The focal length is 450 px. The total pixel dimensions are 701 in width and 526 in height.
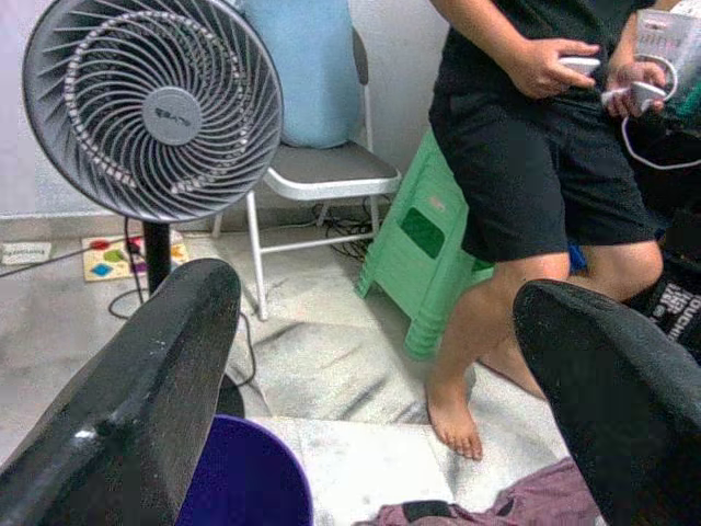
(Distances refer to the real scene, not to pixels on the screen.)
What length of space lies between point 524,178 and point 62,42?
0.704 meters

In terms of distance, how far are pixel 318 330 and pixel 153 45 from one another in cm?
83.1

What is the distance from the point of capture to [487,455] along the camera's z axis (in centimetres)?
99.6

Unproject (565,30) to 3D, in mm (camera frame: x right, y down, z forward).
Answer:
(392, -428, 818)

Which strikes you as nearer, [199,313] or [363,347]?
[199,313]

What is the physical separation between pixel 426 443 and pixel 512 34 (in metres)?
0.834

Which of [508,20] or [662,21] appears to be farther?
[662,21]

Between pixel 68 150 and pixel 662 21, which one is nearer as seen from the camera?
pixel 68 150

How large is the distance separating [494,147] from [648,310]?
2.325 ft

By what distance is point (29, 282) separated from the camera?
1.094 metres

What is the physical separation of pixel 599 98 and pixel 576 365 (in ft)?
3.264

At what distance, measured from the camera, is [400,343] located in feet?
3.978

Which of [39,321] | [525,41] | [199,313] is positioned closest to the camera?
[199,313]

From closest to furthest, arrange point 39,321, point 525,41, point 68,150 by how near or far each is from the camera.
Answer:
1. point 68,150
2. point 525,41
3. point 39,321

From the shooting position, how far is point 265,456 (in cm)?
62.2

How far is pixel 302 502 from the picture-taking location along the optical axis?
560mm

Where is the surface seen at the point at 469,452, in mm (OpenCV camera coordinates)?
(252, 410, 964)

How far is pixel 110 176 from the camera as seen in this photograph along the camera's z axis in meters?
0.501

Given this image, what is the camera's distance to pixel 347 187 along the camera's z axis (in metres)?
1.102

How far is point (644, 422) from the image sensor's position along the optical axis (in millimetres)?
63

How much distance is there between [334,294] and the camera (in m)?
1.307

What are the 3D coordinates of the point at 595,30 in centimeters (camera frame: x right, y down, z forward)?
(45.7, -43.7, 83.6)
